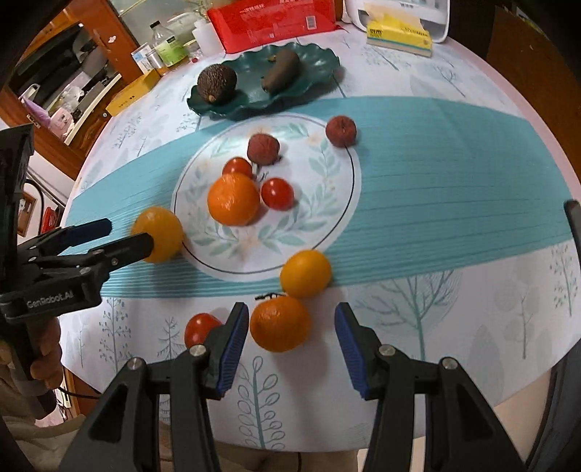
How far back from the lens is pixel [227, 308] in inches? 6.8
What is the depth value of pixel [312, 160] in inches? 8.0
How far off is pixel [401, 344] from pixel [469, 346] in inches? 2.5
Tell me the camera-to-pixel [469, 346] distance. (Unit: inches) 4.8
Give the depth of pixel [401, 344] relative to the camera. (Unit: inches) 5.4
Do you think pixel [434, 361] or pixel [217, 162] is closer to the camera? pixel [434, 361]
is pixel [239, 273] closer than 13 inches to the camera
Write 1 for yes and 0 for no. 1
